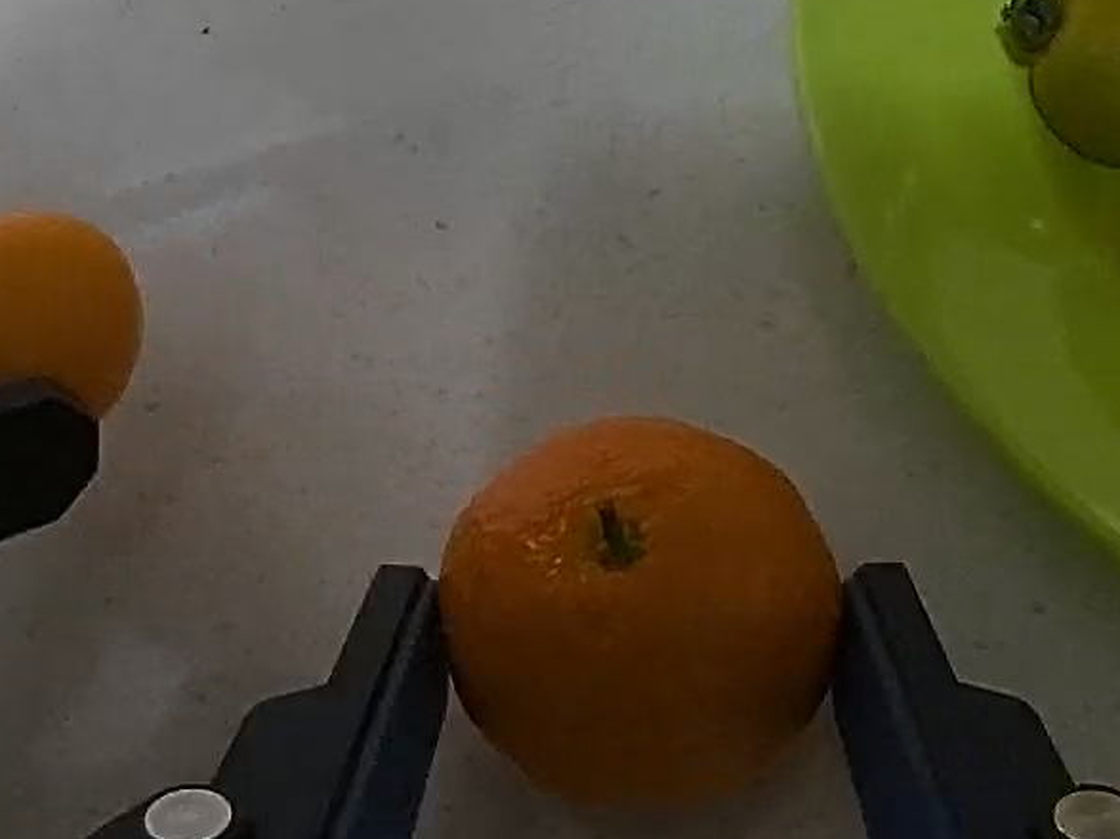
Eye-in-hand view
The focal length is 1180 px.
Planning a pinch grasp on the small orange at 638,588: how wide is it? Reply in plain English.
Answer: It measures about 38 mm.
